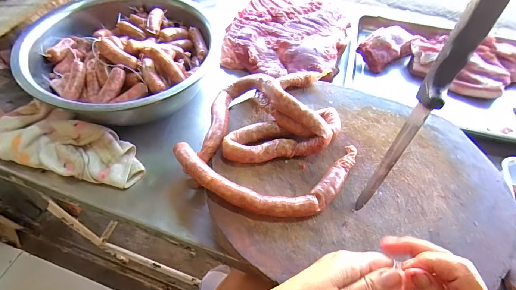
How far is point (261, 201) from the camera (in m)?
0.406
